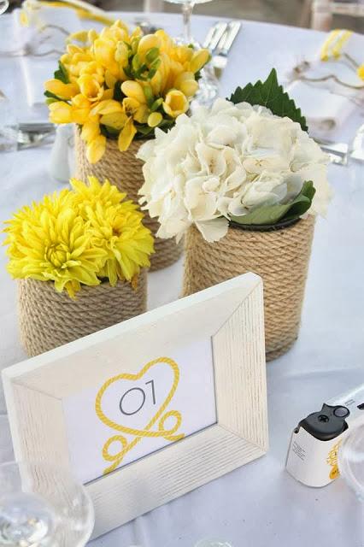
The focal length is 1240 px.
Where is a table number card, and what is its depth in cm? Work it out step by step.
Location: (149, 402)
Endpoints: (18, 458), (261, 348)
Size in the image = sqrt((261 - 18)^2 + (458 - 348)^2) = 267 px
Real size: about 20.9 cm
Depth = focal length * real size / size in the image = 1240 * 20.9 / 267 = 97.1 cm
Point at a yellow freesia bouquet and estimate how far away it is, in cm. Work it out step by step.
Location: (122, 85)
Endpoints: (49, 104), (208, 60)
Size in the image = sqrt((208 - 49)^2 + (104 - 60)^2) = 165 px
Real size: about 15.1 cm
Depth = focal length * real size / size in the image = 1240 * 15.1 / 165 = 113.5 cm
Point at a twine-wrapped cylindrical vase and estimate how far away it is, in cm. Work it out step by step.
Location: (262, 261)
Endpoints: (189, 231), (302, 299)
Size in the image = sqrt((302 - 189)^2 + (299 - 231)^2) = 132 px
Real size: about 11.5 cm
Depth = focal length * real size / size in the image = 1240 * 11.5 / 132 = 108.0 cm
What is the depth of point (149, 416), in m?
0.967
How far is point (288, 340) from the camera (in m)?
1.132
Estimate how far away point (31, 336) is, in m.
1.081
